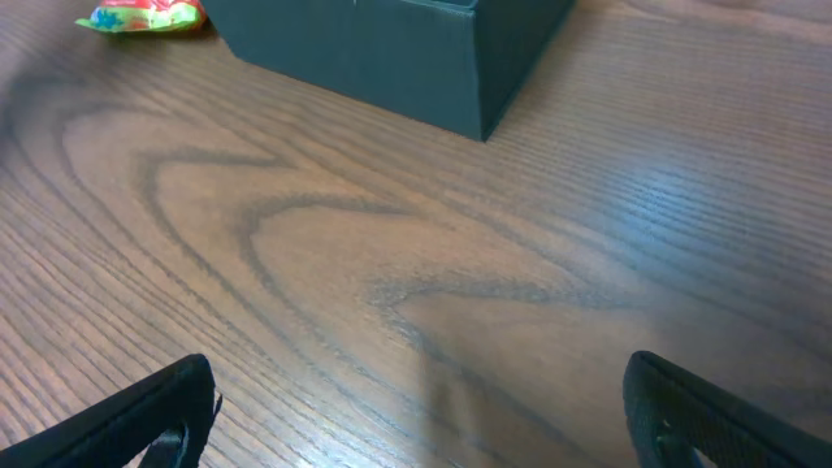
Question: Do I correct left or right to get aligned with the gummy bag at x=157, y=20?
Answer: left

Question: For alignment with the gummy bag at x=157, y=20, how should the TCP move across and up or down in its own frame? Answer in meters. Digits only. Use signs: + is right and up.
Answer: -0.200, 0.086

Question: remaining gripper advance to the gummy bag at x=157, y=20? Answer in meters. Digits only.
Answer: 0.291

